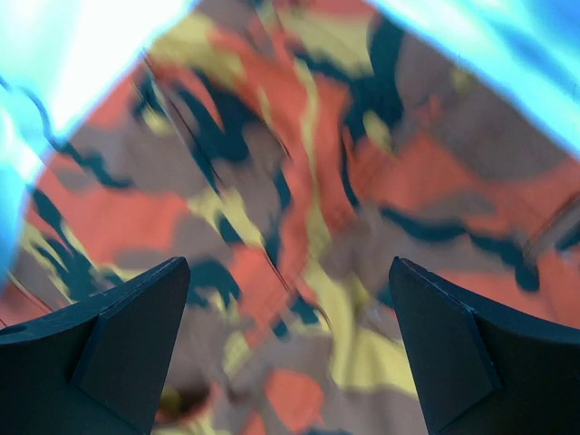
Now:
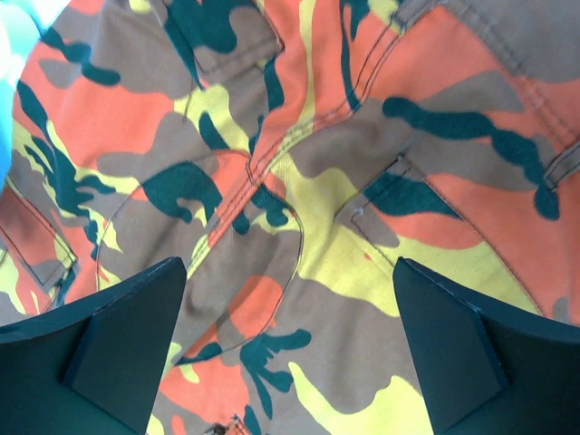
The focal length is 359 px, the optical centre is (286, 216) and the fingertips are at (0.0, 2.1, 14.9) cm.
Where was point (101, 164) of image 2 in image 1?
[117, 259]
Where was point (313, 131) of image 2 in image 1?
[329, 237]
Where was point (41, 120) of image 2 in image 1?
[56, 223]
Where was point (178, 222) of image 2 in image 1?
[195, 307]
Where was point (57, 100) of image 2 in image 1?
[72, 204]
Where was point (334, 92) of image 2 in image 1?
[338, 198]
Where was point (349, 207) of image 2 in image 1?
[364, 309]
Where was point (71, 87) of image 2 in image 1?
[86, 192]
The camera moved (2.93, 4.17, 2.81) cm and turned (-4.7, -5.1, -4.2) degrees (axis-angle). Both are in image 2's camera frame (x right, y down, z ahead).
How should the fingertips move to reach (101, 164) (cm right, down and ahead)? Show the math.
In image 1: (117, 259)
Lens distortion: small
Corrected for the turn = (117, 259) rotated by (4.7, 5.1, 4.2) degrees = (154, 218)
Shift in y = 218 − 164 = 54 px
Pixels from centre = 218 − 216 = 2 px
Depth = (focal length × move down − pixels from centre × move ahead) ÷ shift = (359 × 4.17 − 2 × 2.81) ÷ 54 = (1497.03 − 5.62) ÷ 54 = 1491.41 ÷ 54 = 27.6 cm
Right of the camera ≈ -14.5 cm
Down from the camera ≈ -4.0 cm
From the fingertips = (right, down, depth) − fingertips = (-14.5, -4.0, 27.6) − (0.0, 2.1, 14.9) = (-14.5, -6.1, 12.7) cm
If I closed now, would that point be between the fingertips? no
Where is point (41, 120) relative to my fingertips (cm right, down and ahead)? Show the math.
In image 1: (56, 223)
Lens distortion: small
Corrected for the turn = (56, 223) rotated by (4.7, 5.1, 4.2) degrees = (99, 179)
Shift in y = 179 − 120 = 59 px
Pixels from centre = 179 − 216 = -37 px
Depth = (focal length × move down − pixels from centre × move ahead) ÷ shift = (359 × 4.17 − (-37) × 2.81) ÷ 59 = (1497.03 − (-103.97)) ÷ 59 = 1601 ÷ 59 = 27.1 cm
Right of the camera ≈ -18.9 cm
Down from the camera ≈ -7.3 cm
From the fingertips = (right, down, depth) − fingertips = (-18.9, -7.3, 27.1) − (0.0, 2.1, 14.9) = (-18.9, -9.4, 12.2) cm
If I closed now, would that point be between the fingertips? no
